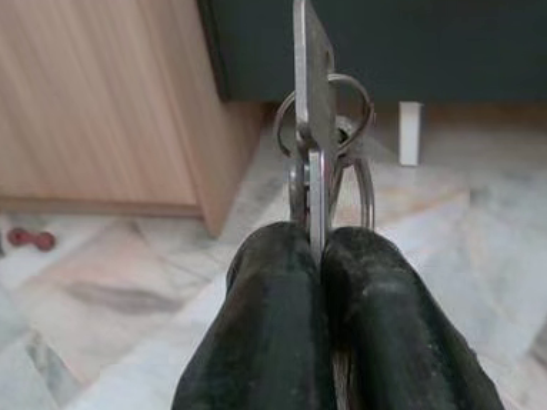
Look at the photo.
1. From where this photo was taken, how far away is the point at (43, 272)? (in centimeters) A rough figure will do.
Estimated at 115cm.
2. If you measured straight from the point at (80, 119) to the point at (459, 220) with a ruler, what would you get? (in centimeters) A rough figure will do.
Roughly 73cm in a straight line.
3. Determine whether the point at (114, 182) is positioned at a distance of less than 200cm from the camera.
yes
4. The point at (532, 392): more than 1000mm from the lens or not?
no
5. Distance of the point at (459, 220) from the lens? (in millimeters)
Looks like 1112mm.
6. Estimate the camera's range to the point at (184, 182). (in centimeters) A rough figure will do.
108cm.
